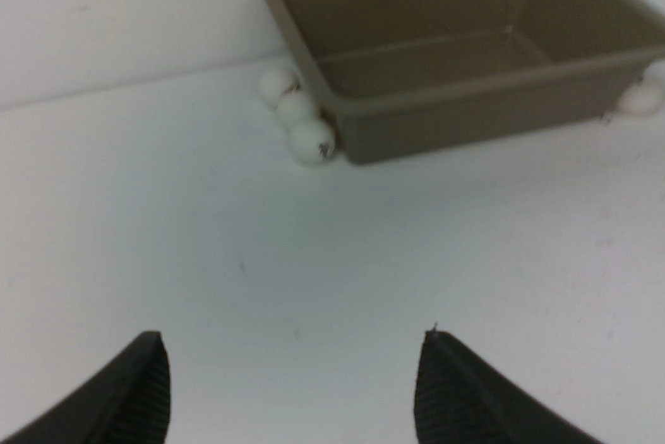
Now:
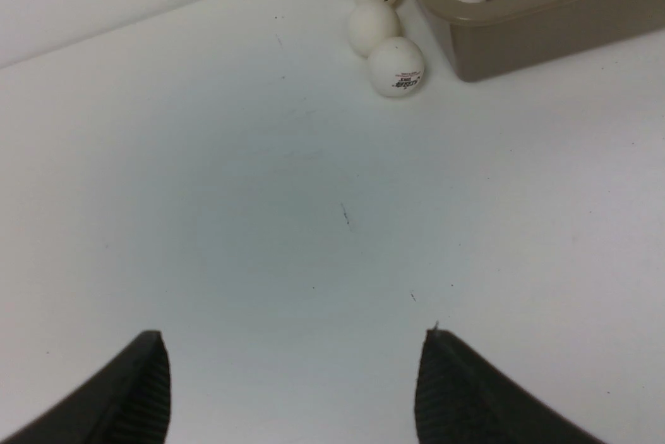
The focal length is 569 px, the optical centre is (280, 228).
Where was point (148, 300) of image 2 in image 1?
[29, 348]
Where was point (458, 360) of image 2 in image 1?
on the gripper
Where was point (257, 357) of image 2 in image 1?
hidden
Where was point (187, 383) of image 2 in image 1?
hidden
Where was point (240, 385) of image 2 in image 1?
hidden
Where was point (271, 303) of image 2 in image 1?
hidden
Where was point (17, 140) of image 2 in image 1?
out of view
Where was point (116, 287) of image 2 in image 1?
out of view
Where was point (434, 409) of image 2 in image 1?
on the gripper
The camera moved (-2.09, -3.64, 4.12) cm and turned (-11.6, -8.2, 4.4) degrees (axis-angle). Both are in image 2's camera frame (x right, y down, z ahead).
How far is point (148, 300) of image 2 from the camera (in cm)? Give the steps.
In image 1: (29, 348)
Lens distortion: small
Without the rotation = (29, 348) rotated by (11.6, 8.2, -4.4) degrees = (131, 243)
Parallax in y = 243 − 300 = -57 px
Pixels from centre = 243 − 228 = 15 px
Depth = (focal length × move down − pixels from centre × move ahead) / parallax = (569 × (-3.64) − 15 × 4.12) / (-57) = (-2071.16 − 61.8) / (-57) = -2132.96 / (-57) = 37.4 cm
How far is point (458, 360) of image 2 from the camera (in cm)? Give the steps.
In image 1: it moves with the camera, so can't triangulate
Depth by eye ≈ 10.1 cm
